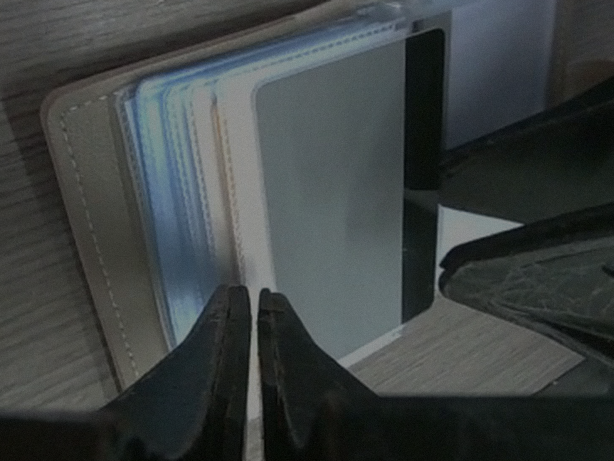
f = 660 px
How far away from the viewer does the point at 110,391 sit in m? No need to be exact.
~0.16 meters
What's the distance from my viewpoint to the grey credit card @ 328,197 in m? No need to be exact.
~0.16 meters
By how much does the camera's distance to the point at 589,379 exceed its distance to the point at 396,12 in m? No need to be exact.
~0.17 meters
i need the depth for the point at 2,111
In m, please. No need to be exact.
~0.12 meters
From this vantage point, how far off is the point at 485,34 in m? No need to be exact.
~0.18 meters
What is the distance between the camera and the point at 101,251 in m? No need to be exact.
~0.14 meters
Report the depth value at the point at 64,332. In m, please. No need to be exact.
~0.15 meters
